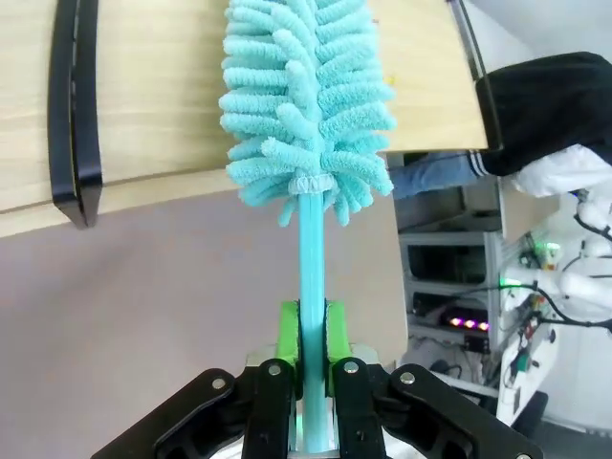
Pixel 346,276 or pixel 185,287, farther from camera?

Pixel 346,276.

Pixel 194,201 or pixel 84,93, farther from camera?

Pixel 194,201.

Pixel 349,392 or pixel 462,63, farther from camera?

Pixel 462,63.

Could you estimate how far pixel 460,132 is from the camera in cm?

32.4 cm.

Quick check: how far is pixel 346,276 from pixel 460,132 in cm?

41.4 cm.

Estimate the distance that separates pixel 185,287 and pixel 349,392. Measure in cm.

45.2 cm.

